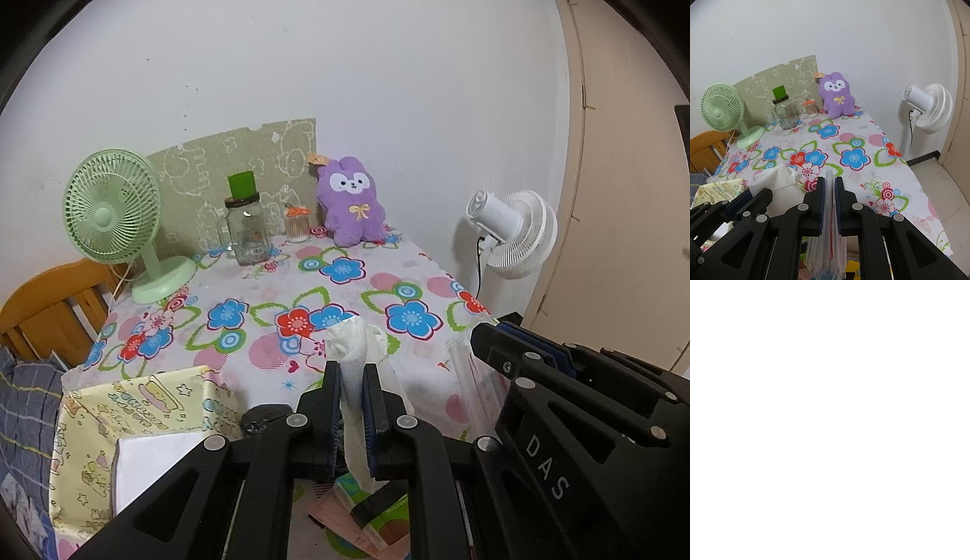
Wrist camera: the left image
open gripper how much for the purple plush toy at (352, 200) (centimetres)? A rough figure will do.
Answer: approximately 12 centimetres
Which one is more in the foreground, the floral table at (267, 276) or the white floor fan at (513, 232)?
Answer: the floral table
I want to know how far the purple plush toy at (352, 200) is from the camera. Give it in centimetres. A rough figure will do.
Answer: approximately 54 centimetres
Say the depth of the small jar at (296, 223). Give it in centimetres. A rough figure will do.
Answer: approximately 57 centimetres
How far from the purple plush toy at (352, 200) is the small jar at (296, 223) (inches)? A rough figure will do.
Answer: approximately 5 inches
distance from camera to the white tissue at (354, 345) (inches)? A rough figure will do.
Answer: approximately 5 inches
